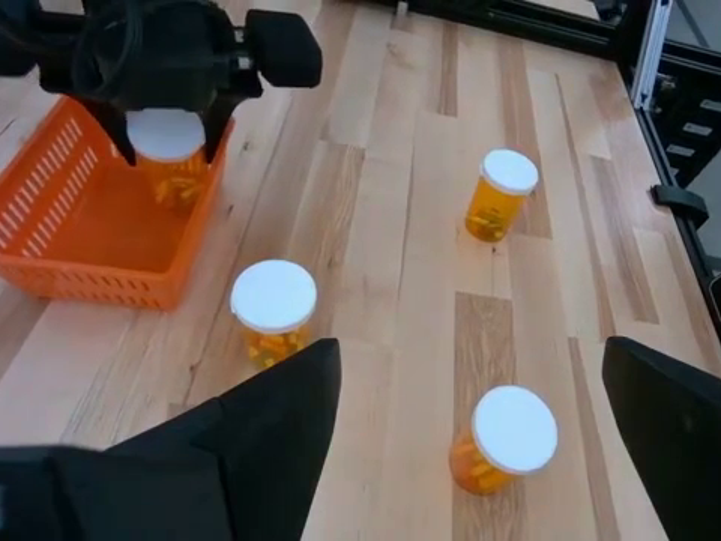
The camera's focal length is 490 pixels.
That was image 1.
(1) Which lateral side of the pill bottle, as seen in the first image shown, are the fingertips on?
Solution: left
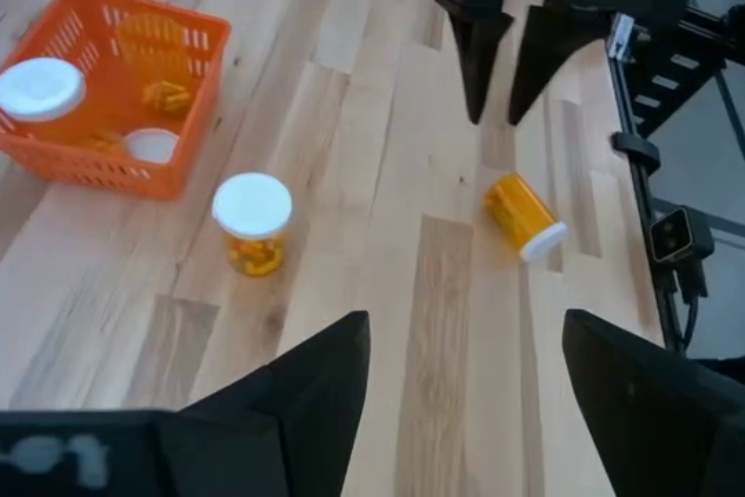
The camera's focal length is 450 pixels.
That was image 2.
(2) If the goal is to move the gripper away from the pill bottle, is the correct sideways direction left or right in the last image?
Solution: right
